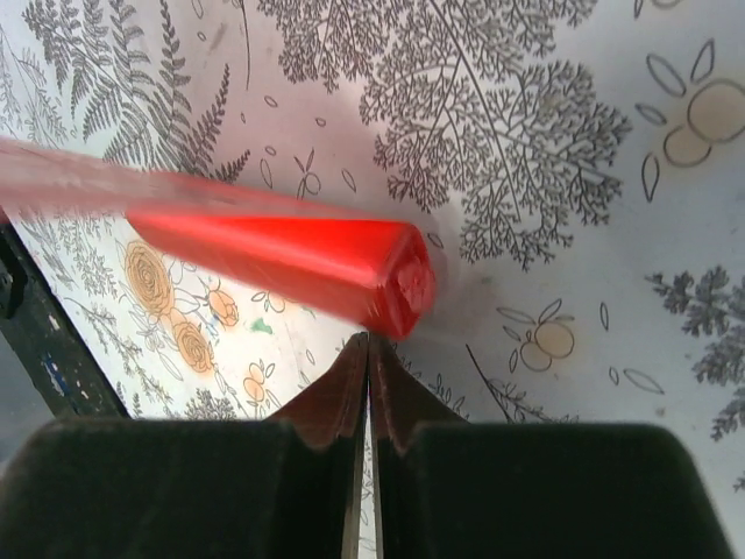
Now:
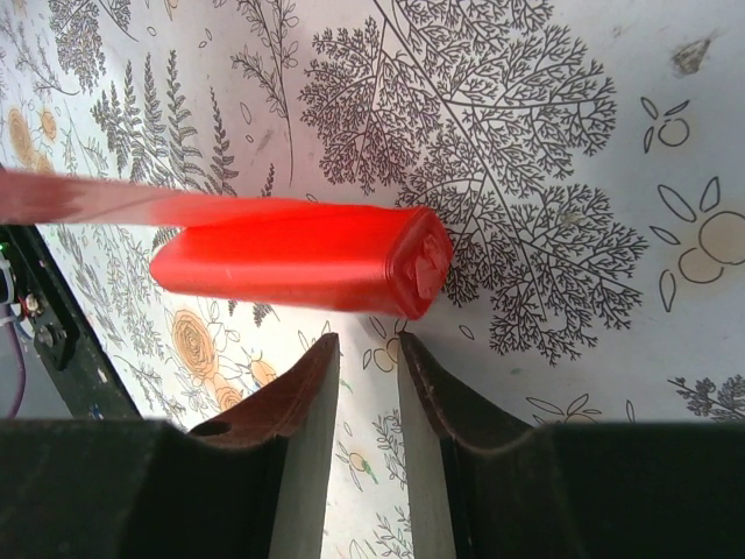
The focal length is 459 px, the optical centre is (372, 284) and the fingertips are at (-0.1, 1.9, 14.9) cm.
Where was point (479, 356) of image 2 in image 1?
[448, 267]
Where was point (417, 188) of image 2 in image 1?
[384, 80]
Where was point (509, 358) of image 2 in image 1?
[479, 266]
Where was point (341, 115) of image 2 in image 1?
[302, 1]
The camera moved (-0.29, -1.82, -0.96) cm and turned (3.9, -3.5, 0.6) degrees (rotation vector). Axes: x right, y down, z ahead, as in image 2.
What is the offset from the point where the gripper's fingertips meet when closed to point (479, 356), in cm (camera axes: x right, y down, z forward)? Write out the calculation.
Same point in image 1: (448, 267)
Lens distortion: small
Corrected for the turn = (448, 267) rotated by (-3.9, 3.5, -0.6) degrees = (477, 297)
Shift in y = 297 - 356 = -59 px
Pixels from centre = 297 - 284 = 13 px
Depth = (focal length · move down - pixels from centre · move ahead) / shift = (459 · (-1.82) - 13 · (-0.96)) / (-59) = (-835.38 - (-12.48)) / (-59) = -822.9 / (-59) = 13.9 cm
Right of the camera = (x - centre x) · depth / focal length = (479 - 372) · 13.9 / 459 = 3.2 cm
Down from the camera = (y - centre y) · depth / focal length = (356 - 284) · 13.9 / 459 = 2.2 cm
From the fingertips = (right, down, depth) - fingertips = (3.2, 2.2, 13.9) - (-0.1, 1.9, 14.9) = (3.3, 0.3, -1.0) cm
Between the fingers? maybe
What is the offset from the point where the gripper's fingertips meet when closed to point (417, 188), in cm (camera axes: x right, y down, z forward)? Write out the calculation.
Same point in image 1: (384, 80)
Lens distortion: small
Corrected for the turn = (384, 80) rotated by (-3.9, 3.5, -0.6) degrees = (410, 116)
Shift in y = 116 - 188 = -72 px
Pixels from centre = 116 - 284 = -168 px
Depth = (focal length · move down - pixels from centre · move ahead) / shift = (459 · (-1.82) - (-168) · (-0.96)) / (-72) = (-835.38 - 161.28) / (-72) = -996.66 / (-72) = 13.8 cm
Right of the camera = (x - centre x) · depth / focal length = (417 - 372) · 13.8 / 459 = 1.4 cm
Down from the camera = (y - centre y) · depth / focal length = (188 - 284) · 13.8 / 459 = -2.9 cm
From the fingertips = (right, down, depth) - fingertips = (1.4, -2.9, 13.8) - (-0.1, 1.9, 14.9) = (1.5, -4.8, -1.1) cm
Between the fingers? no
